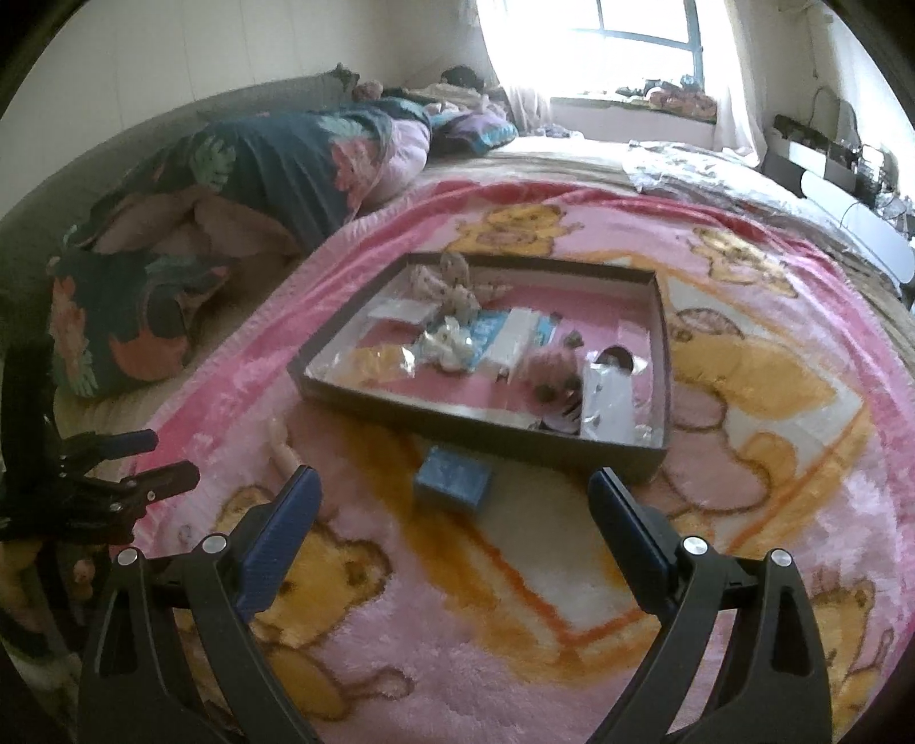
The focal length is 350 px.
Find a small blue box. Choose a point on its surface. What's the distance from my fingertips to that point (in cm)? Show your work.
Where the fingertips would meet: at (456, 473), depth: about 12.9 cm
Small blue box: at (449, 479), depth: about 19.8 cm
Ahead = object depth - fingertip depth = 19.8 - 12.9 = 6.9 cm
Right of the fingertips: about -0.3 cm
Down from the fingertips: about 2.3 cm
Total distance = sqrt(ahead^2 + right^2 + down^2) = sqrt(6.9^2 + (-0.3)^2 + 2.3^2) = 7.3 cm
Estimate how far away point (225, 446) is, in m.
0.27
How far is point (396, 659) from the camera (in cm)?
13.7
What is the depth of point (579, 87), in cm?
189.3
